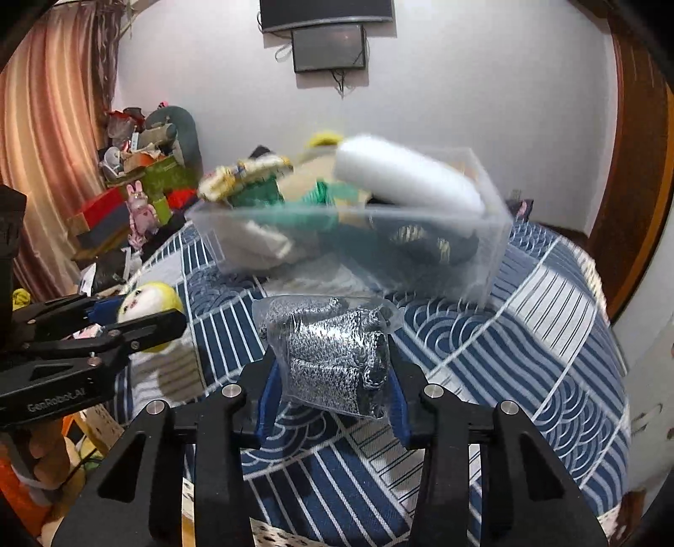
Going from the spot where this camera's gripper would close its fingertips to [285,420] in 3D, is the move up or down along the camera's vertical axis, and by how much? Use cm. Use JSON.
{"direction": "down", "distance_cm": 4.8}

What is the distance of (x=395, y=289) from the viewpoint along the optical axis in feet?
0.643

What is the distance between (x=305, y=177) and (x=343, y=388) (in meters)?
0.639

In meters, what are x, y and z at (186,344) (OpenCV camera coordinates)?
(-0.123, 0.056, 0.195)

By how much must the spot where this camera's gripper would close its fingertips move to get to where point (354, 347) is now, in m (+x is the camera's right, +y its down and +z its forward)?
(0.008, -0.011, -0.034)

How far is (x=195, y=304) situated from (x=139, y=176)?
1.551 metres

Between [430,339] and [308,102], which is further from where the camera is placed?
[308,102]

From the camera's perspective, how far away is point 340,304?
0.110m

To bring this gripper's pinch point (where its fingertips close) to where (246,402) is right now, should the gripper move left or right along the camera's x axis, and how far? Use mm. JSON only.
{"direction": "left", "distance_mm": 28}

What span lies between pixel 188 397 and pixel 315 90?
1584mm

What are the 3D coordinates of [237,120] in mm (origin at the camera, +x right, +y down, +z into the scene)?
(-593, -1025, 1375)

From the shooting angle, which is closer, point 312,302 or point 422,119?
point 312,302

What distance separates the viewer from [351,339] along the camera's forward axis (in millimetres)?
97

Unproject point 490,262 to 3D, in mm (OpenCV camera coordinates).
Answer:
(103, -11, 144)

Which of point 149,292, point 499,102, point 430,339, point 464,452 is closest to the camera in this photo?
point 464,452

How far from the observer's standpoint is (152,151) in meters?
1.216

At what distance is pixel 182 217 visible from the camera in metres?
0.700

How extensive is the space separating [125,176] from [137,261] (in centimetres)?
99.8

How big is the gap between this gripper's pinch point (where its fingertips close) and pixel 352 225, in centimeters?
7.9

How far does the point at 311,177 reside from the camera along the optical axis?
0.640 m

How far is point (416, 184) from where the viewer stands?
0.165 metres

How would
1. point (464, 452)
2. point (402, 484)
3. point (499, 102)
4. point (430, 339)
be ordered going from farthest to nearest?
1. point (499, 102)
2. point (430, 339)
3. point (402, 484)
4. point (464, 452)

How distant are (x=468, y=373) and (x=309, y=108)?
1588mm

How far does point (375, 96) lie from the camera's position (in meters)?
1.195

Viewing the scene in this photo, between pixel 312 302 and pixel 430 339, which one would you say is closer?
pixel 312 302

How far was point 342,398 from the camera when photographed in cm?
9.2

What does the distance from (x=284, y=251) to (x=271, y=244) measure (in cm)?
1.2
